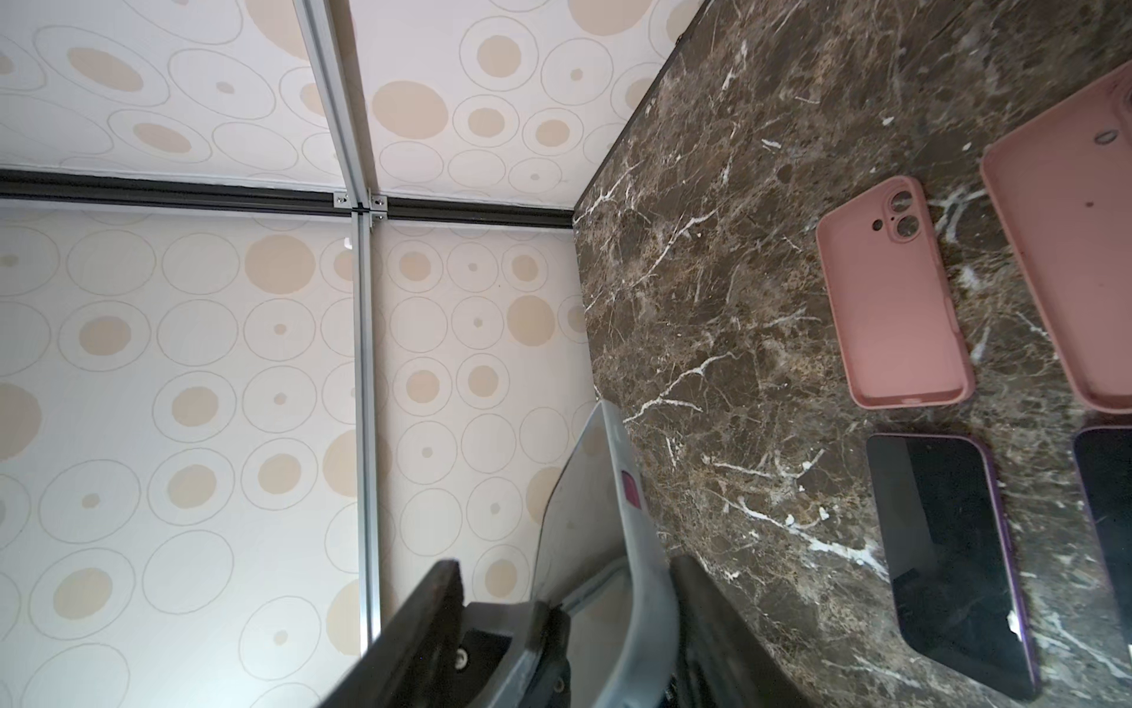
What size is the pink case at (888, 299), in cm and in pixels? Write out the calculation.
Actual size ~ 15.1 cm
Edge pixels: (860, 195), (917, 405)
Size in pixels = sqrt((917 - 860)**2 + (405 - 195)**2) = 218 px
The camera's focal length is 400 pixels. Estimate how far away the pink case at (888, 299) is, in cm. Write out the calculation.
Distance from the camera = focal length * actual size / size in pixels = 400 * 15.1 / 218 = 27.7 cm
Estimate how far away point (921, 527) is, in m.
0.28
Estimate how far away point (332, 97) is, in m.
0.52
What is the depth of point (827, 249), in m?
0.33
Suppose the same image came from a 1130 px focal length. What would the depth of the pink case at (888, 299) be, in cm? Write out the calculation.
Distance from the camera = focal length * actual size / size in pixels = 1130 * 15.1 / 218 = 78.3 cm
